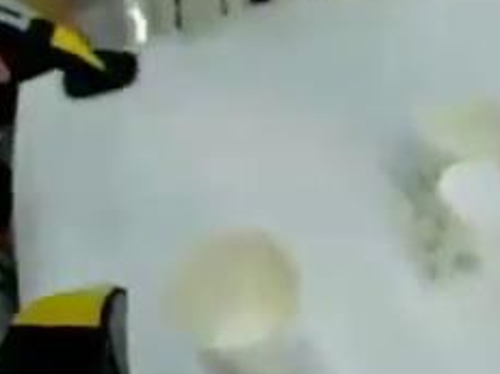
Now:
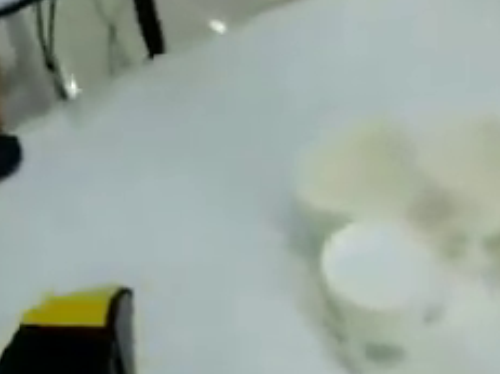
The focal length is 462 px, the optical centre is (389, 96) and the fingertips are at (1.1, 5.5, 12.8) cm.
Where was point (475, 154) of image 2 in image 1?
out of view
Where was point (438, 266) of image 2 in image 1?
out of view
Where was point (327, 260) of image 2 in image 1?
[445, 187]
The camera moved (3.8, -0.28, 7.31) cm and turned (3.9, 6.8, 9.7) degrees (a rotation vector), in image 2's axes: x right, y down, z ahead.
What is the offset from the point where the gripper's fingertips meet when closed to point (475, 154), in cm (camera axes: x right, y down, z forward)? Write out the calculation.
In image 1: out of view, so can't triangulate
Estimated depth ≈ 25.8 cm
Right of the camera = (x - centre x) × depth / focal length = (475 - 389) × 25.8 / 462 = 4.8 cm
Down from the camera = (y - centre y) × depth / focal length = (154 - 96) × 25.8 / 462 = 3.2 cm
From the fingertips = (right, down, depth) - fingertips = (4.8, 3.2, 25.8) - (1.1, 5.5, 12.8) = (3.7, -2.3, 13.0) cm
Is that point where the fingertips would close? no
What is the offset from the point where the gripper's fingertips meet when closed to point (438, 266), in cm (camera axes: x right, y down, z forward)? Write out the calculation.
In image 1: out of view, so can't triangulate
Estimated depth ≈ 19.6 cm
Right of the camera ≈ 2.2 cm
Down from the camera ≈ 7.6 cm
From the fingertips = (right, down, depth) - fingertips = (2.2, 7.6, 19.6) - (1.1, 5.5, 12.8) = (1.1, 2.1, 6.8) cm
Is that point where the fingertips would close? no
